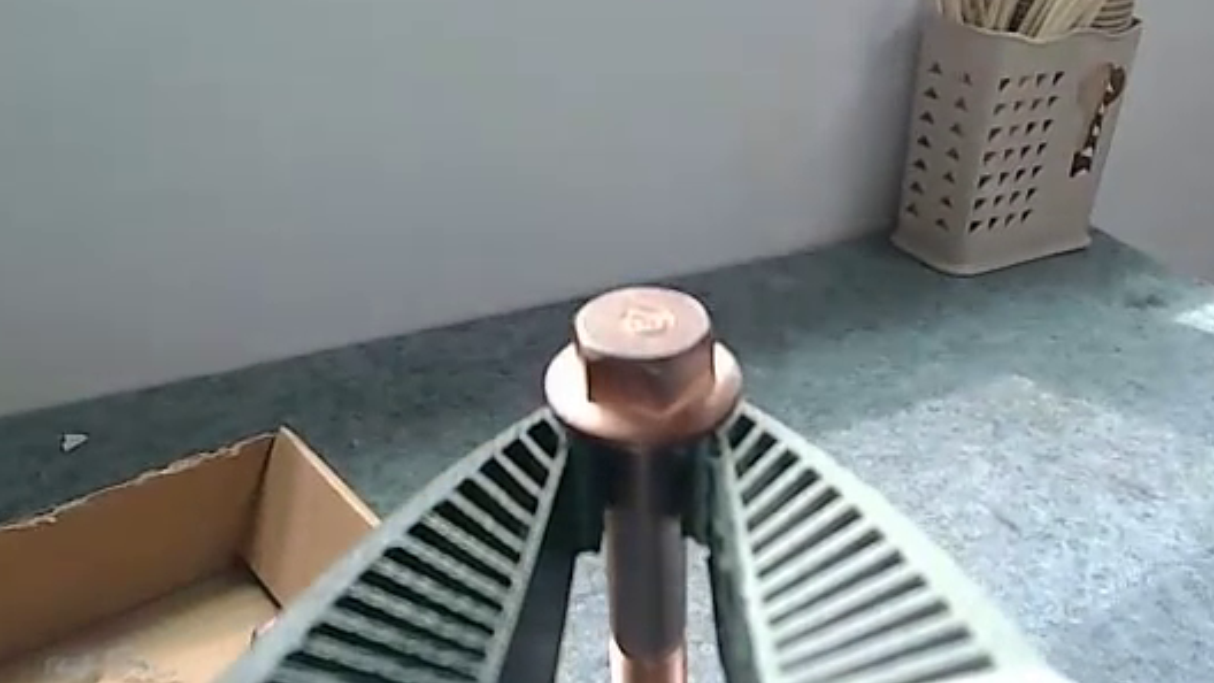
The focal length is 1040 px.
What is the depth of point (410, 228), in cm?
52.4
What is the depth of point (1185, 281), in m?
0.697
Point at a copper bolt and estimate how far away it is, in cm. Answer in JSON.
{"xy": [644, 382], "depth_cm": 11.6}
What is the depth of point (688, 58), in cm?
57.9
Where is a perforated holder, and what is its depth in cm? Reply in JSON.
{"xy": [1012, 123], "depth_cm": 64.6}
